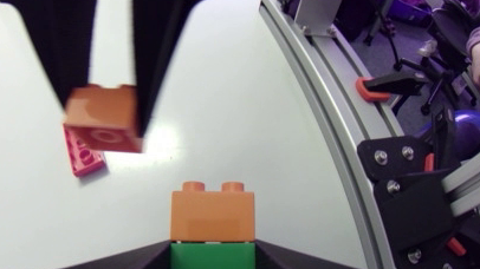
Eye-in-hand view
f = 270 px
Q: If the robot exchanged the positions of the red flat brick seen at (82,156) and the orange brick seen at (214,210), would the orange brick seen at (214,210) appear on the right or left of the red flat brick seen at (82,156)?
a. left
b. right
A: a. left
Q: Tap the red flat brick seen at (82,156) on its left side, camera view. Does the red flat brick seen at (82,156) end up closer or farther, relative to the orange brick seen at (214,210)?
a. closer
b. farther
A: a. closer
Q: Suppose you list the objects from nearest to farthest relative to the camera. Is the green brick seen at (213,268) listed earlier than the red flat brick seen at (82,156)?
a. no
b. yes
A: b. yes
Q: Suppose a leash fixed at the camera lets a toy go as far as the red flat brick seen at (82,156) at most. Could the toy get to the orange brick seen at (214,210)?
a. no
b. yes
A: b. yes
